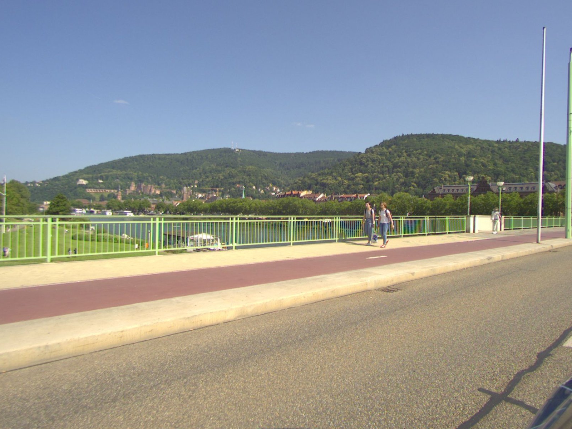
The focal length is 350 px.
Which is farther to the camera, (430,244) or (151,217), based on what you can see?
(430,244)

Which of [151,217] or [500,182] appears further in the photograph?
[500,182]

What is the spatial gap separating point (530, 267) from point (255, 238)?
8.20m

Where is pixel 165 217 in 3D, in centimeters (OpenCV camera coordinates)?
(-330, 7, 971)

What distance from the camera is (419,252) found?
1150 centimetres

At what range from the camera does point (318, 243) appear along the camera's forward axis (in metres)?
13.5

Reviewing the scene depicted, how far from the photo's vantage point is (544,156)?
1671cm

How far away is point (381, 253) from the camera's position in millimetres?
11106

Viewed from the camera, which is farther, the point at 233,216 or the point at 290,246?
the point at 290,246

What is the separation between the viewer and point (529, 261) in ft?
37.5

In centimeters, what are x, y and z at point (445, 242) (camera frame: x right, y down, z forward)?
(676, 114, 1511)

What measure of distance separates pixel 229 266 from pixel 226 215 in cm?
312

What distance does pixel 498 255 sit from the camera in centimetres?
1170

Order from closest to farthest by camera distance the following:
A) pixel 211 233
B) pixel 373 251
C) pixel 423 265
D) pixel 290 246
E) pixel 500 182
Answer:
pixel 423 265 < pixel 211 233 < pixel 373 251 < pixel 290 246 < pixel 500 182

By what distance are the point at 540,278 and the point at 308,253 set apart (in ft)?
19.0

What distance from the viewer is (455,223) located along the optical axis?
21.3 metres

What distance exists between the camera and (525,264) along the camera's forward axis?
10698 millimetres

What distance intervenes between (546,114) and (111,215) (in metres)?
19.0

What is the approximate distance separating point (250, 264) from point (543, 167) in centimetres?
1573

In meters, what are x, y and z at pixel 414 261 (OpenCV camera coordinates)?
(3.42, 1.21, 9.47)

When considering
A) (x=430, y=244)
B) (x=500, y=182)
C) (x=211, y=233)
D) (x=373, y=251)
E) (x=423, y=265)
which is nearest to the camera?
(x=423, y=265)

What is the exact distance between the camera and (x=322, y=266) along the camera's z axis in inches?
325

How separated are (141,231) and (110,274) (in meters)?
2.58
